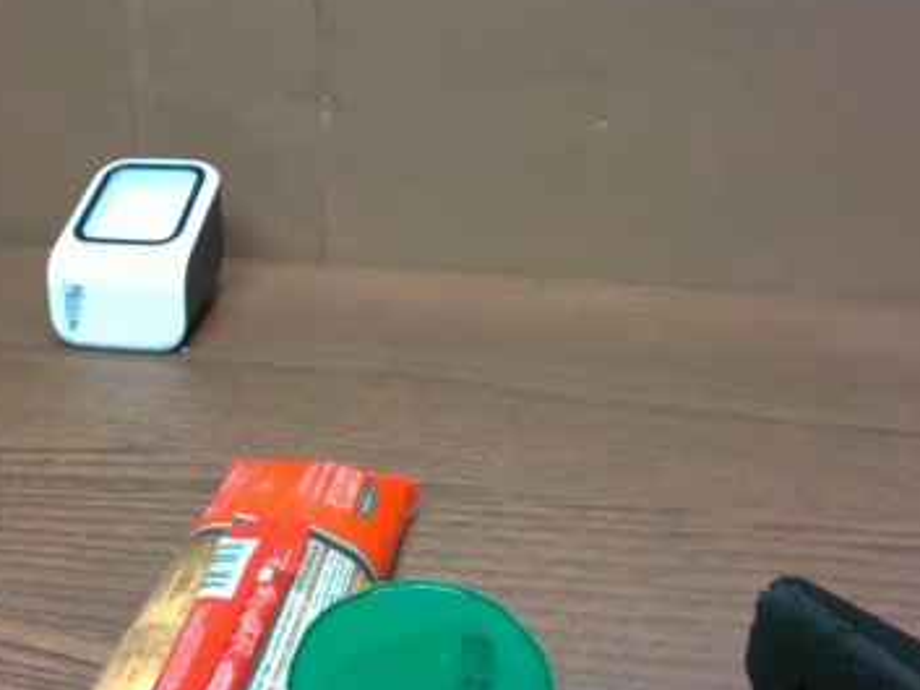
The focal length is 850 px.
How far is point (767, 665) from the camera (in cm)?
9.1
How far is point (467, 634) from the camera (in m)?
0.214
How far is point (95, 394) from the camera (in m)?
0.481
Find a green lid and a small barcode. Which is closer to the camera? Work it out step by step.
Green lid: pixel (418, 675), depth ~ 20.3 cm
Small barcode: pixel (233, 555), depth ~ 30.0 cm
Compare the depths: 20.3 < 30.0
Closer: green lid
